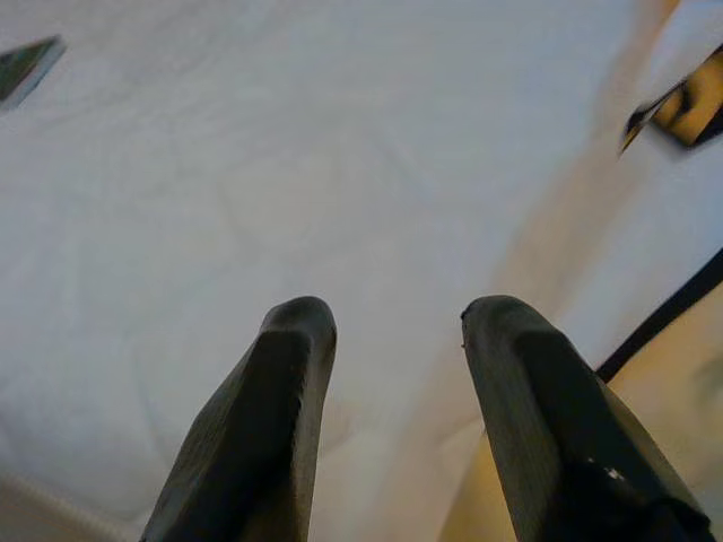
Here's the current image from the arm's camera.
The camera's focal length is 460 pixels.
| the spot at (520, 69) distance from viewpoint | 30.2 centimeters |
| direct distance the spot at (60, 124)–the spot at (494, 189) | 43.9 centimeters |
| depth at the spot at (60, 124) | 44.9 centimeters |
